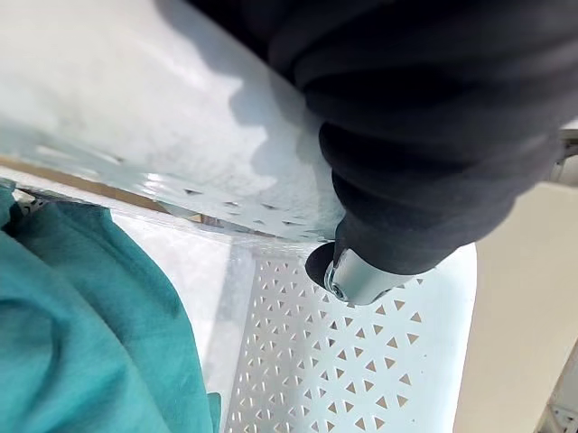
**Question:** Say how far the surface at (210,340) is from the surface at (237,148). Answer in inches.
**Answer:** 9.2 inches

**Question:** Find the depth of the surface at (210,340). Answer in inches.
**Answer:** 9.9 inches

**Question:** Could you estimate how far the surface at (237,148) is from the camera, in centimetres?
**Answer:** 6.7 centimetres

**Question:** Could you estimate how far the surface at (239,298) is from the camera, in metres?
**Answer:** 0.272 metres

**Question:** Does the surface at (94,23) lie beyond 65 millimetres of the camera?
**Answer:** no

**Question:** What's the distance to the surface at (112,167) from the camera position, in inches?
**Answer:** 3.0 inches

